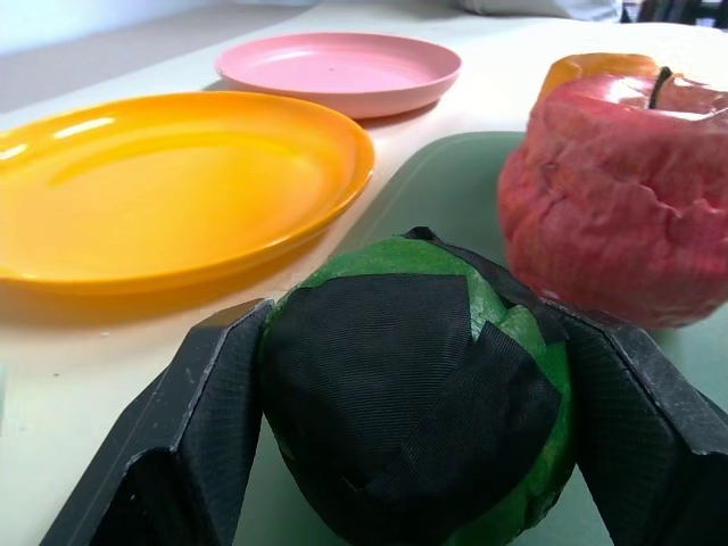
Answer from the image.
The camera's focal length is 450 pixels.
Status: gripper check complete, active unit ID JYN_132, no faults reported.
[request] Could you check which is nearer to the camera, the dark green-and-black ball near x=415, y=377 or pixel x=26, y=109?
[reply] dark green-and-black ball near x=415, y=377
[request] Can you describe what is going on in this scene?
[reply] A gripper with dark jaws is holding a round green object wrapped in black tape. Behind it, on a pale tabletop, are an orange-yellow plate, a pink plate and a wrinkled red apple-like object. A grey-green tray or mat lies beneath the gripped object and the red one.
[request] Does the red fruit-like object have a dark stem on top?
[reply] Yes, a short dark stem sticks up from its top.
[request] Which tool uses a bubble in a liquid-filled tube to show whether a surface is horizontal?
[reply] A spirit level
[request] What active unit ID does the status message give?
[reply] JYN_132
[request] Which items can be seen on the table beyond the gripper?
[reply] Two plates, a red apple-like object, an orange object and a green tray or mat
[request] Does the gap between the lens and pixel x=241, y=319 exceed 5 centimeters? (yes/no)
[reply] yes
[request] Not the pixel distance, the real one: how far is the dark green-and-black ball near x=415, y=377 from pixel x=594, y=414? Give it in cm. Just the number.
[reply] 3.3
